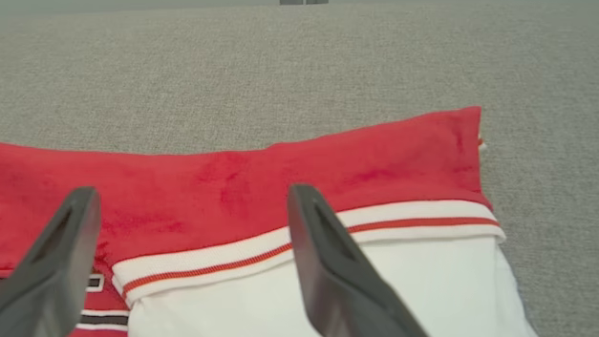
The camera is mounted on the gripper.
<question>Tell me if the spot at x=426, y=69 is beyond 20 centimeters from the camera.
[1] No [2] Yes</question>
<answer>2</answer>
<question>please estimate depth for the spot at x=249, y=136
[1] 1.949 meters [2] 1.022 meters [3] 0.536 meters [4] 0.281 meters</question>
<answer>4</answer>
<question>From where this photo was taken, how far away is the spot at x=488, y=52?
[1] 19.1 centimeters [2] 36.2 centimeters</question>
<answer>2</answer>
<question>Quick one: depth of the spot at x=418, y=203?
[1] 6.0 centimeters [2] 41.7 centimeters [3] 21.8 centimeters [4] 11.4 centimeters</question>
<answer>3</answer>
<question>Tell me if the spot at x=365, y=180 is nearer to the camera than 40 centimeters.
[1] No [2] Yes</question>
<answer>2</answer>
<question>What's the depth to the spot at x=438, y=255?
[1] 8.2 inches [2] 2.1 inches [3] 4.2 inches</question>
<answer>1</answer>
